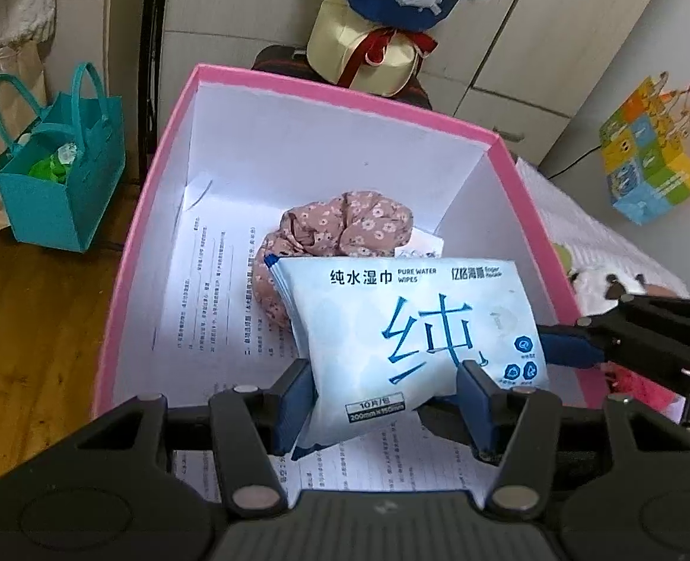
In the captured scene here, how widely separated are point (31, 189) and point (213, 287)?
61.0 cm

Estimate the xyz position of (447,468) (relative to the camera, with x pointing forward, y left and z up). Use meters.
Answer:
(0.242, -0.059, -0.112)

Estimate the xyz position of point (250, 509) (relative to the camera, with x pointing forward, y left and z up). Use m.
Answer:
(0.058, 0.014, -0.034)

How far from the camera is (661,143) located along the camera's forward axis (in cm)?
65.3

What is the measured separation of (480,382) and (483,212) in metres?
0.19

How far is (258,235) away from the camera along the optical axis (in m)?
0.30

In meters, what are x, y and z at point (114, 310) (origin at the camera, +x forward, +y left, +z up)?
(0.131, 0.076, -0.010)

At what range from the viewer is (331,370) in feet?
0.49

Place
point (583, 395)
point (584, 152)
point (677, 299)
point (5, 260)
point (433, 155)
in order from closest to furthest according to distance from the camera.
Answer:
point (677, 299)
point (583, 395)
point (433, 155)
point (5, 260)
point (584, 152)

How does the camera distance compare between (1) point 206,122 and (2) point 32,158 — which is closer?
(1) point 206,122

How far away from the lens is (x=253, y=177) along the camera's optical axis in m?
0.29

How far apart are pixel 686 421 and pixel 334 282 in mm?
136

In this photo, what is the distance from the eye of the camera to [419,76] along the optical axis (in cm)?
92.2

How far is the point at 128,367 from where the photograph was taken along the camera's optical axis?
15.3cm

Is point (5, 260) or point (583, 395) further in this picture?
point (5, 260)

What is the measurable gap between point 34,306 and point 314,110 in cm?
94.4

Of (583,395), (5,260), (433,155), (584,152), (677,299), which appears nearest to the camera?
(677,299)

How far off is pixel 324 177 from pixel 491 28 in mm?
782

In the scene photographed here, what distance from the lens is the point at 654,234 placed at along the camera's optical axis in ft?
2.53

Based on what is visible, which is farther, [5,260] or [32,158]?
[5,260]

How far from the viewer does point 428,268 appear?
7.19 inches

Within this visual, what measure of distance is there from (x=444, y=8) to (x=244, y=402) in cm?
67.5

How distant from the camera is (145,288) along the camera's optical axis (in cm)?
18.0
